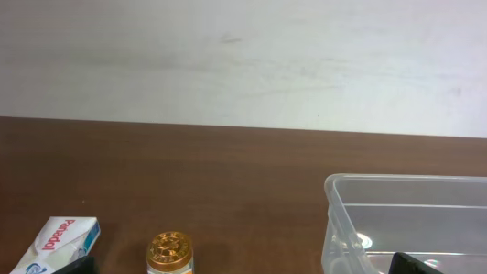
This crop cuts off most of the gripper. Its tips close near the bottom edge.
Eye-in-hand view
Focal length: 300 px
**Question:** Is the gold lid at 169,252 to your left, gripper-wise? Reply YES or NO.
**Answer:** YES

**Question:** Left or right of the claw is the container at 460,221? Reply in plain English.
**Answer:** The container at 460,221 lies to the gripper's right.

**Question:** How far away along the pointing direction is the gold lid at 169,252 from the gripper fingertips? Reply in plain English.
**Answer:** In the gripper's forward direction, the gap from the tips to the gold lid at 169,252 measures 127mm.

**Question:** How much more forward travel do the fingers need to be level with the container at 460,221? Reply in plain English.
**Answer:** Ignoring sideways offset, the container at 460,221 is ahead of the fingertips along the gripper's axis by 182mm.

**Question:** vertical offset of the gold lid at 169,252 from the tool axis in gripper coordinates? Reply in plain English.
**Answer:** For the arm to point straight at the gold lid at 169,252, its up/down shift in the gripper's frame is 109mm down.

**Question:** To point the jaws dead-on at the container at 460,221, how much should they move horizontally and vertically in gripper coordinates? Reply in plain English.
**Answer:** The in-plane displacement from the gripper axis to the container at 460,221 amounts to 224mm to the right and 116mm down.

